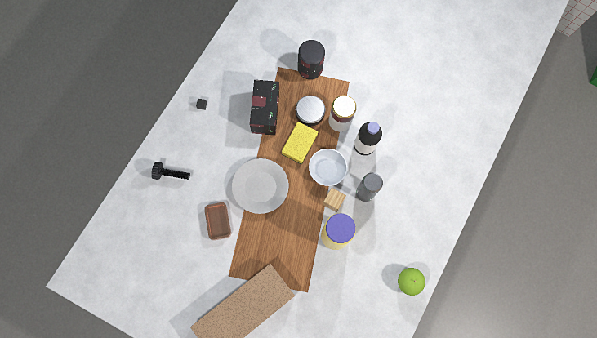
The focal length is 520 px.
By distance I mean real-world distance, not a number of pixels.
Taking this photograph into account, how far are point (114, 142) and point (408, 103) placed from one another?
50.32 inches

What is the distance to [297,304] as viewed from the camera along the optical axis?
4.494 ft

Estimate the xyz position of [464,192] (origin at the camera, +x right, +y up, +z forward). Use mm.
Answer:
(468, -66, 1454)

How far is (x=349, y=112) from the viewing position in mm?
1375

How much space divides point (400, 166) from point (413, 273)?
305 mm

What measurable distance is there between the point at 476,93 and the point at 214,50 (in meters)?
0.79

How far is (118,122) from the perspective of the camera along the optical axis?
7.249 feet

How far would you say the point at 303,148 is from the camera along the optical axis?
144.3 cm

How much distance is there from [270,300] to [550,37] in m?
1.15

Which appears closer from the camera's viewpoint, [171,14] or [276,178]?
[276,178]

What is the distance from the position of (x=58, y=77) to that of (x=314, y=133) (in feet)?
4.48

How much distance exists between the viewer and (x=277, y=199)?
1.42 meters

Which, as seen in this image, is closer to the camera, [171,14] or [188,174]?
[188,174]

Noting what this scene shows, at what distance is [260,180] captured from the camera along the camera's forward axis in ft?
4.74

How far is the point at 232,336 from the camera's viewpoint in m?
1.30

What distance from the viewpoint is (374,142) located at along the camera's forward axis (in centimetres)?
136.4

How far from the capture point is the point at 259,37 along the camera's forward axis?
5.108ft

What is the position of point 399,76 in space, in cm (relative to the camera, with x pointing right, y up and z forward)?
(30.1, 27.6, 153.7)

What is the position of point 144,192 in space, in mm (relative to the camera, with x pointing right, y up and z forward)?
(-420, -63, 1434)

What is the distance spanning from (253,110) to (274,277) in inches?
17.60
